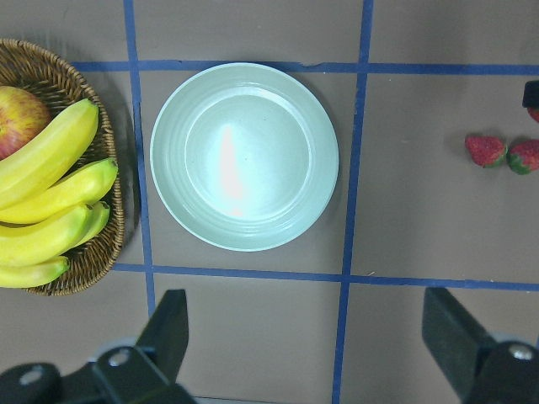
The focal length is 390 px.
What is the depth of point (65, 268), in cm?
43.5
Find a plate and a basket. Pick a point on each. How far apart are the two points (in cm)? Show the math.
Plate: at (244, 153), depth ≈ 42.6 cm
Basket: at (30, 67), depth ≈ 40.6 cm
Gap across the image ≈ 23.7 cm
Depth gap = 42.6 - 40.6 = 2.0 cm
Total distance = sqrt(gap across the image^2 + depth gap^2) = sqrt(23.7^2 + 2.0^2) = 23.8 cm
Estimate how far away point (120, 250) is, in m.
0.48
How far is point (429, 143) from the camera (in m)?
0.41
